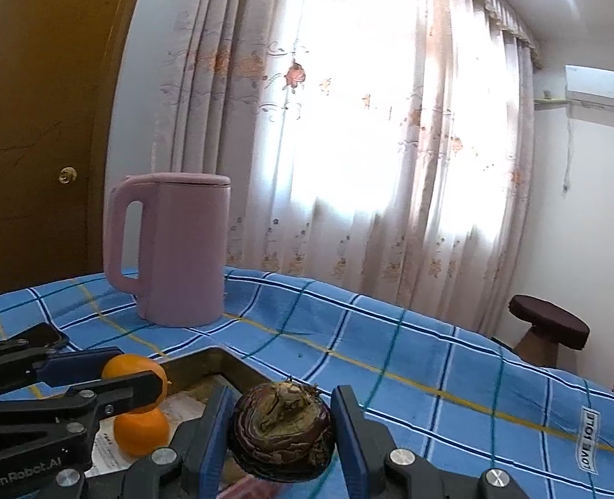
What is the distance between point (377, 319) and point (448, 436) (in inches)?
7.71

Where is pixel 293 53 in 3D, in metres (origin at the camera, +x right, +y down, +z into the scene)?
(-0.034, -0.731, 1.055)

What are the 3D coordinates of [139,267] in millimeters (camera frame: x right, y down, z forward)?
(-241, 19, 432)

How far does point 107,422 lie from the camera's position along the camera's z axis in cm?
22.0

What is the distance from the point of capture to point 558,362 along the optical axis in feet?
5.16

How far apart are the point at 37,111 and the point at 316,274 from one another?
3.999ft

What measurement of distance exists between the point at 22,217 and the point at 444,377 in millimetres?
1164

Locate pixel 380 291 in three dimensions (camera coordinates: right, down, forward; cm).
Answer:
(34.3, 18.6, 148.9)

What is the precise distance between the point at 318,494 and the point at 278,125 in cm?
110.9

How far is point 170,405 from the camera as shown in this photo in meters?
0.27

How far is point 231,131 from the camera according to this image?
103.0 cm

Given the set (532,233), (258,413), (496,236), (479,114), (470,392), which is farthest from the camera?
(532,233)

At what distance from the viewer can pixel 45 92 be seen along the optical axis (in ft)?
2.32

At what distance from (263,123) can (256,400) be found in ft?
3.58

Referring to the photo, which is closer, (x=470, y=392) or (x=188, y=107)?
(x=470, y=392)

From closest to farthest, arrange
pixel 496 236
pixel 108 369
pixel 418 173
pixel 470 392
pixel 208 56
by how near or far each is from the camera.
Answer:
pixel 108 369, pixel 470 392, pixel 208 56, pixel 418 173, pixel 496 236

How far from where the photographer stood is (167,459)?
0.06m

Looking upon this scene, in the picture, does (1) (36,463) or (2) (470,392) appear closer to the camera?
(1) (36,463)

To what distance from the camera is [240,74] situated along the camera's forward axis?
39.10 inches

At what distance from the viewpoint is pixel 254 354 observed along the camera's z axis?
39.0 centimetres

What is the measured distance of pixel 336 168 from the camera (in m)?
1.28

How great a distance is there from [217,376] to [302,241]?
0.97 m
